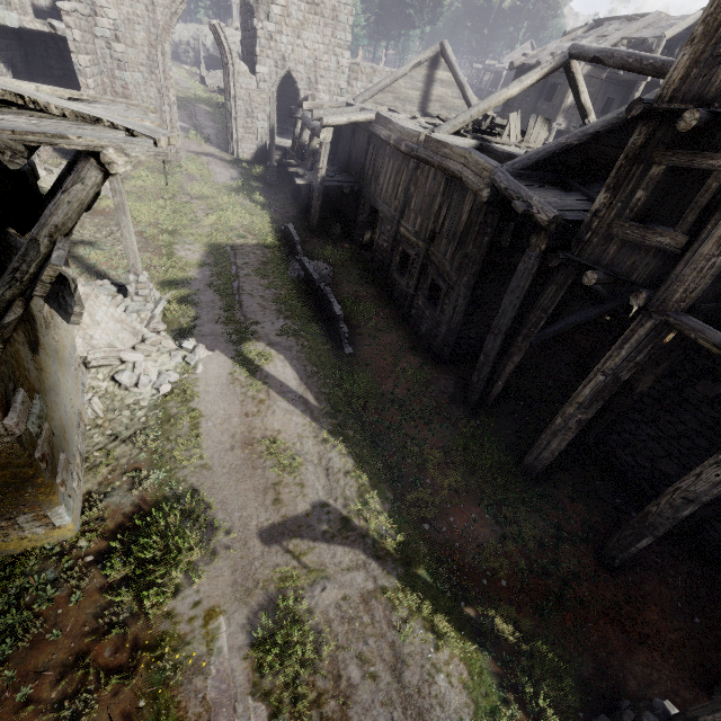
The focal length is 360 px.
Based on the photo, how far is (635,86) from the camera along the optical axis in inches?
813

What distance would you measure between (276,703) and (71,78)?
28703 millimetres

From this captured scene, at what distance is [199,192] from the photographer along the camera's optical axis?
63.4 feet

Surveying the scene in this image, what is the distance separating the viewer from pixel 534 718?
5762mm

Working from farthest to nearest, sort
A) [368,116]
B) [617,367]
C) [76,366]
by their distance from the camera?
[368,116] → [76,366] → [617,367]

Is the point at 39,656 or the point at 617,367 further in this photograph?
the point at 617,367

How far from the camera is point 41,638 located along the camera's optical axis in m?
5.53

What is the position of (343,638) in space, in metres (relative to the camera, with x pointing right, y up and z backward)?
(-0.29, -4.66, -6.05)

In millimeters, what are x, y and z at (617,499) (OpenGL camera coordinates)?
(6477, -3501, -9070)

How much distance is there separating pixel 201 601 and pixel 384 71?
3246 cm

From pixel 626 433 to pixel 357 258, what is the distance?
12.7m

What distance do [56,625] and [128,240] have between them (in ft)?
30.2

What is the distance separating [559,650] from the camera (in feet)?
21.5

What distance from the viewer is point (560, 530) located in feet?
27.5

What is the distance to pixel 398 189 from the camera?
565 inches

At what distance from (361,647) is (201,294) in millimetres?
11309

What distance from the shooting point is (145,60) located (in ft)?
67.1

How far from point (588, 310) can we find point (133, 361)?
1222 centimetres

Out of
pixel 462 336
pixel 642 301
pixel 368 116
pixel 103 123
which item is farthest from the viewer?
pixel 368 116

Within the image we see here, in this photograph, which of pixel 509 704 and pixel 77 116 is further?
pixel 509 704

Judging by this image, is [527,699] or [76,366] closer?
[527,699]

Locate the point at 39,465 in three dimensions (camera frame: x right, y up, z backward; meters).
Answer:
(-4.93, -1.62, -5.55)

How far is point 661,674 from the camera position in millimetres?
6504
